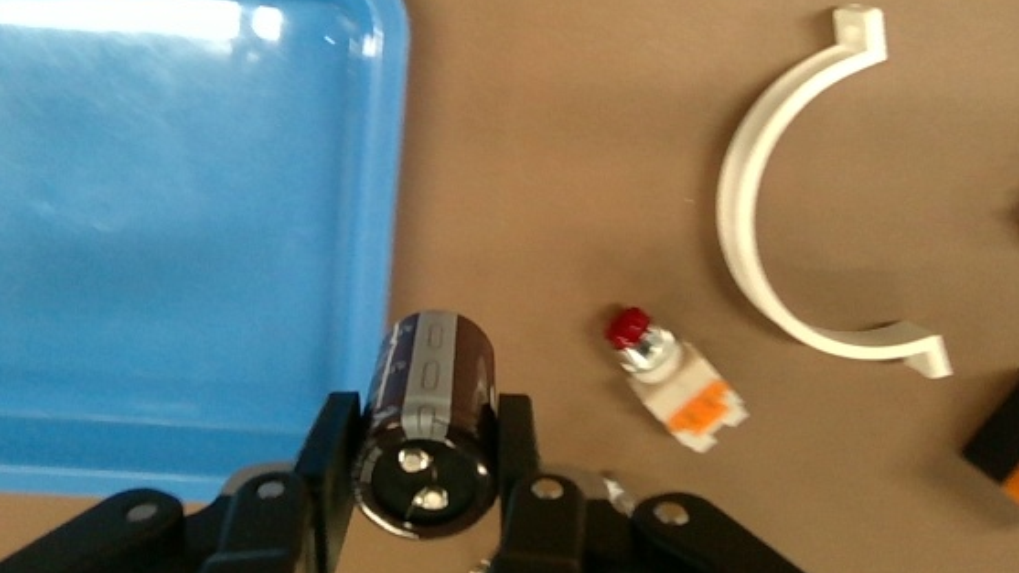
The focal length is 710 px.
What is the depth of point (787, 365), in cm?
38.7
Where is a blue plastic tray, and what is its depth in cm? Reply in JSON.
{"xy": [141, 119], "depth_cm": 33.4}
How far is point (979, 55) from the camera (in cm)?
36.2
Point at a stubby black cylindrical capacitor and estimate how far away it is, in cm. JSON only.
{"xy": [425, 469], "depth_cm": 13.5}
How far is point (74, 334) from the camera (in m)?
0.351
